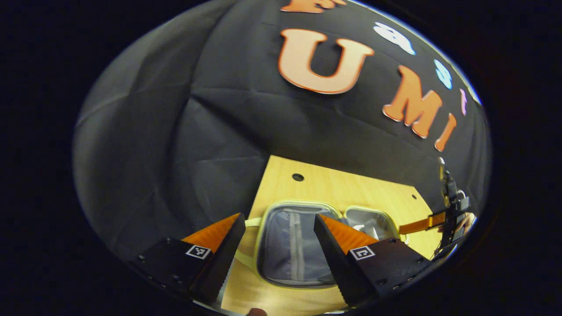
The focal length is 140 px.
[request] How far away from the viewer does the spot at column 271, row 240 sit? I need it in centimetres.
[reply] 29.1
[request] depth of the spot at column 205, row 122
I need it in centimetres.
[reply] 56.0
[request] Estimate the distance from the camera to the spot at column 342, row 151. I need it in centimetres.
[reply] 64.6
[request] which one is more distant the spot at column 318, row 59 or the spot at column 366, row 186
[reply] spot at column 366, row 186
